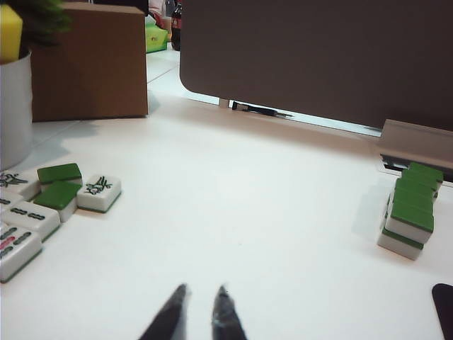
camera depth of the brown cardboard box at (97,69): 52.6 centimeters
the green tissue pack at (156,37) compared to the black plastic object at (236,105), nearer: the black plastic object
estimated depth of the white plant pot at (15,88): 36.5 centimeters
